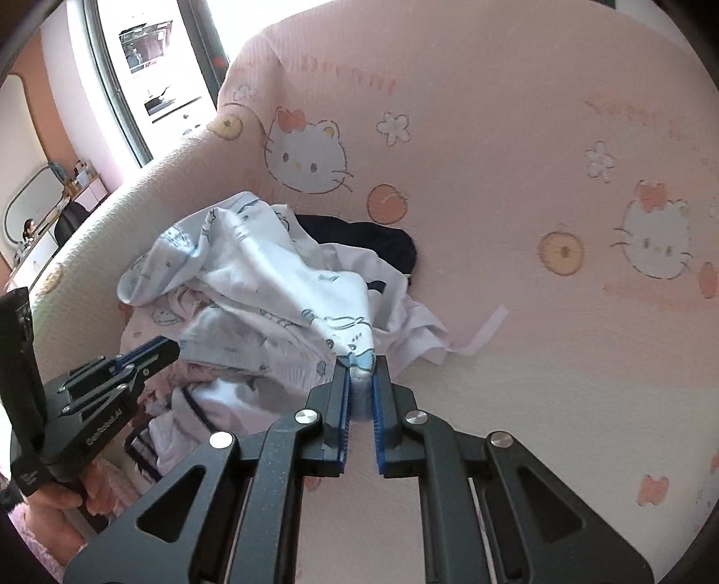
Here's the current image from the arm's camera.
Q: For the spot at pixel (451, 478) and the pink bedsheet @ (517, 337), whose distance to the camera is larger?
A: The pink bedsheet @ (517, 337)
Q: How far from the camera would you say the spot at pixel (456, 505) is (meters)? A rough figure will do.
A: 0.05 meters
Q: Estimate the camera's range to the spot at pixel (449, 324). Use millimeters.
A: 284 millimeters
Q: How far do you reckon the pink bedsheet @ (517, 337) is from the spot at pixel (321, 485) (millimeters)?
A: 238 millimeters
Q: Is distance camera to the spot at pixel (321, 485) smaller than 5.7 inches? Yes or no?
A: No
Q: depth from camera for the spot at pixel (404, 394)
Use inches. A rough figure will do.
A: 4 inches
